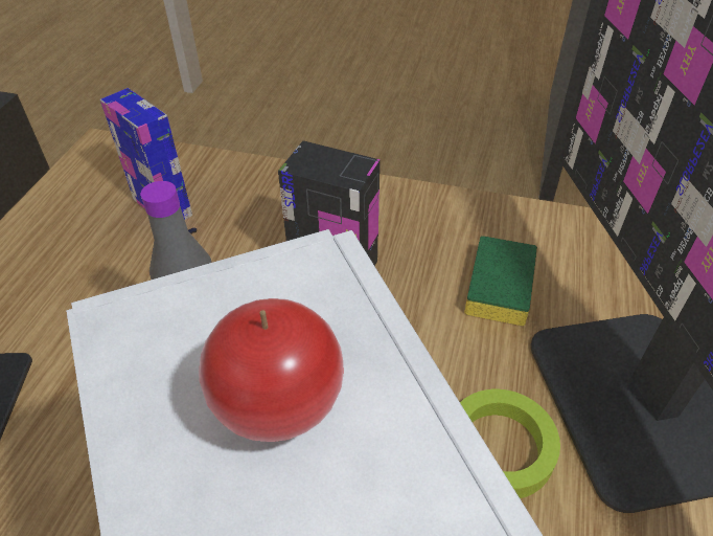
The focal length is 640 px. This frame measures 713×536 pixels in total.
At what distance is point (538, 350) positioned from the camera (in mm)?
711

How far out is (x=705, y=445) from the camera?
627 millimetres

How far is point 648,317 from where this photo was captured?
0.74m

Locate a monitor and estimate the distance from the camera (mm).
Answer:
[686, 235], 548 mm

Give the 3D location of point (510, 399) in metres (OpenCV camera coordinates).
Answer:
(0.158, 0.135, 0.650)

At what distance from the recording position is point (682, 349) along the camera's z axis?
23.22 inches

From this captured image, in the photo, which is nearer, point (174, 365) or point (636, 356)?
point (174, 365)

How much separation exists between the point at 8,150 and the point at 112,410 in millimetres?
1691

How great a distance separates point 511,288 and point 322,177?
25.7 centimetres

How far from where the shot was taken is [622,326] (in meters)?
0.73

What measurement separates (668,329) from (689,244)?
0.10 m

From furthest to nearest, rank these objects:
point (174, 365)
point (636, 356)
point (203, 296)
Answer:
point (636, 356) → point (203, 296) → point (174, 365)

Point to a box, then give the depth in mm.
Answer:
[144, 144], 776 mm

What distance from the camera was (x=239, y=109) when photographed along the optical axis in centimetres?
275.5

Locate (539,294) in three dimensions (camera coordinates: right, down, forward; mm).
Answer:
(226, 33, 783)

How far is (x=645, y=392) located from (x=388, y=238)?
14.45 inches

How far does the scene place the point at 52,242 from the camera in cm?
85.4

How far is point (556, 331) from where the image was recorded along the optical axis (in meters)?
0.73
